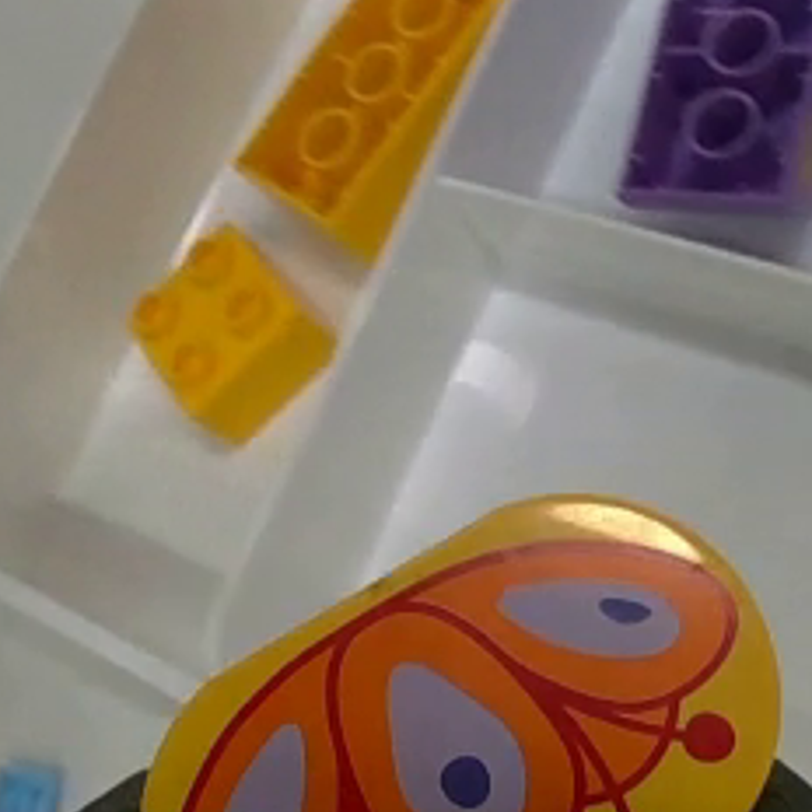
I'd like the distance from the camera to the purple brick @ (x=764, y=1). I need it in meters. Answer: 0.24 m.
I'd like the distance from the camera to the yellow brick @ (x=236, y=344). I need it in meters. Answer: 0.28 m.
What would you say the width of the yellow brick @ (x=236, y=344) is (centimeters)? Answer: 4 cm.
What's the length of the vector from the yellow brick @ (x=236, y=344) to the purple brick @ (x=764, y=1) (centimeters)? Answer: 12 cm.
